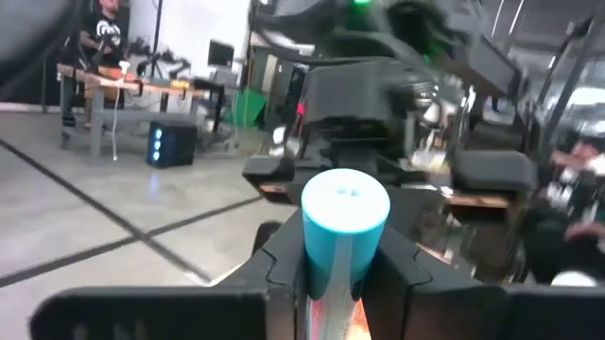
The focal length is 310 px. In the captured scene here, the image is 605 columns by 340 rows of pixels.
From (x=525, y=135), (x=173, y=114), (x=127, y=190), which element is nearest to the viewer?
(x=525, y=135)

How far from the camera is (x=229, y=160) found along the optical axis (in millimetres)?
4324

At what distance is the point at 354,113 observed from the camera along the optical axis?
174 mm

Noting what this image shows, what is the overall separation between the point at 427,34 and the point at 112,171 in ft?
11.23

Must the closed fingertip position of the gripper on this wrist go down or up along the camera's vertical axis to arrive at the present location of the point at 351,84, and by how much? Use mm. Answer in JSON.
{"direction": "up", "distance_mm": 71}

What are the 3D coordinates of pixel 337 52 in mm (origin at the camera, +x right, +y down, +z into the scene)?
(21, -77, 196)

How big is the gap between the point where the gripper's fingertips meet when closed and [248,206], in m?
2.94

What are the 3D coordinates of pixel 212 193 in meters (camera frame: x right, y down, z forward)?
(-0.927, 0.203, 3.079)

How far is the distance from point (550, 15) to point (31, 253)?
4558mm

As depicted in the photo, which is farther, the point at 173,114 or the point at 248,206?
the point at 173,114

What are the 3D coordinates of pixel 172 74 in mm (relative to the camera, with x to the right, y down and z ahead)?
(-1706, -1280, 3942)

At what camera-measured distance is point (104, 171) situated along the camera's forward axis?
2967mm

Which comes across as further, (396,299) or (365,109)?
(365,109)

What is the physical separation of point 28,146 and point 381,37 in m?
4.08

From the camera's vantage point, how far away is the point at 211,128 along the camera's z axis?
4.36 metres

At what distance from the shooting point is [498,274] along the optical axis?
22.85 inches

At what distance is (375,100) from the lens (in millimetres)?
176

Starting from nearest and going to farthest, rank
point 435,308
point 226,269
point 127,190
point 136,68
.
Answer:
point 435,308
point 226,269
point 127,190
point 136,68

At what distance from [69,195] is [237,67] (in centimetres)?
293.5

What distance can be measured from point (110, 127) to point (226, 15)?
88.43 inches

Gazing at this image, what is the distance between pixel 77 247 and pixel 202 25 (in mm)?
3612

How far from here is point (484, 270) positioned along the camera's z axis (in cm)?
60.9

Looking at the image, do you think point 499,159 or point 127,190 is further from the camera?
point 127,190

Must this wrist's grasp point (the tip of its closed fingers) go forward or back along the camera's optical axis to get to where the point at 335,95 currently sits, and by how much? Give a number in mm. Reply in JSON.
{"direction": "forward", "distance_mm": 71}

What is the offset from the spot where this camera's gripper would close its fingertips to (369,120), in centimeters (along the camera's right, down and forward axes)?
(2.7, -4.9, 6.6)

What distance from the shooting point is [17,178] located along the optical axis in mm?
2425

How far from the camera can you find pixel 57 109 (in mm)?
3914
